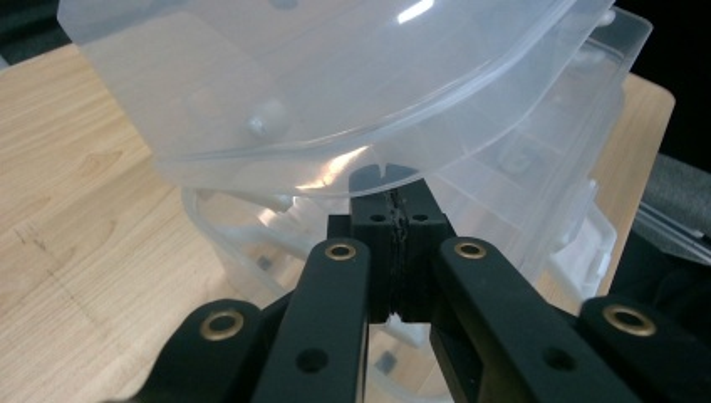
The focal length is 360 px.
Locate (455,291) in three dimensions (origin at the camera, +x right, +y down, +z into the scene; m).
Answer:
(0.019, 0.017, 0.069)

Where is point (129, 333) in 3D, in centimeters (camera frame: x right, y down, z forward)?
(-15.5, 9.2, 24.9)

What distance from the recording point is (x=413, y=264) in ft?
0.28

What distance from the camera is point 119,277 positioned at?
0.27 metres

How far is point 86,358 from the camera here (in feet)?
0.78

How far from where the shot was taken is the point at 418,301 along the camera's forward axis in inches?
3.45

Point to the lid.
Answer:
[336,91]

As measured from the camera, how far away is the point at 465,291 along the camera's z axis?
6.5 centimetres

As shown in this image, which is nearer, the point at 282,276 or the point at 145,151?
the point at 282,276

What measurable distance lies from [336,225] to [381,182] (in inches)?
0.73

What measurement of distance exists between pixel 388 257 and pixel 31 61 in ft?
1.64

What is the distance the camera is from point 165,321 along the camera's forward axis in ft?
0.84

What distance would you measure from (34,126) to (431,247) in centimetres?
41.9

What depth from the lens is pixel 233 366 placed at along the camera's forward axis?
0.171 ft

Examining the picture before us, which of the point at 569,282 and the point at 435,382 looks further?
the point at 435,382

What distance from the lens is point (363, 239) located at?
8.7 centimetres

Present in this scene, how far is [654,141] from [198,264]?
51.3 cm
